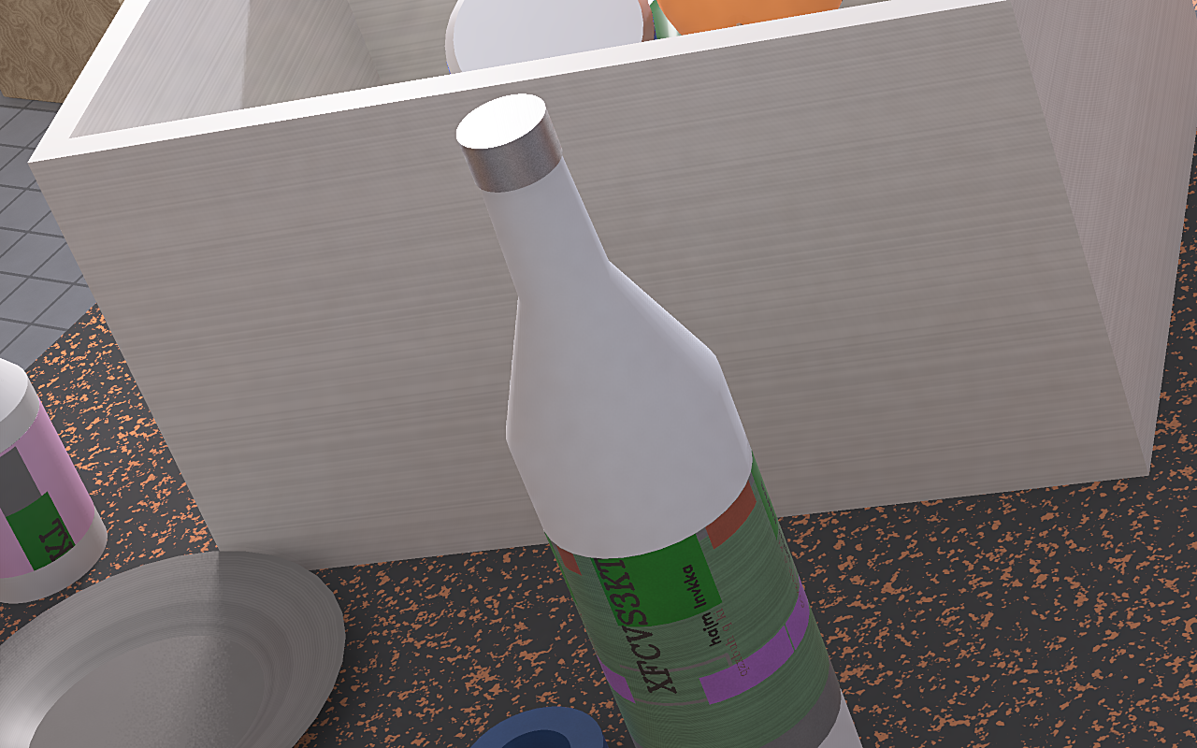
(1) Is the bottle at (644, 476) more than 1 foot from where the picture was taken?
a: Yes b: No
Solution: a
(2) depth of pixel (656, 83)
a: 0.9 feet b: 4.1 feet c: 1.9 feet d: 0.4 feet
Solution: b
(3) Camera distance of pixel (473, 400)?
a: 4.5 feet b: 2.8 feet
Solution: a
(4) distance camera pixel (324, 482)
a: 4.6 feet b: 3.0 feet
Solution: a
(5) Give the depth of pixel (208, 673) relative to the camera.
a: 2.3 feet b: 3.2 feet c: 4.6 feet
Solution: c
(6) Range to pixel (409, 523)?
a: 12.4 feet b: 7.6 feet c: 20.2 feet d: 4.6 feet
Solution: d
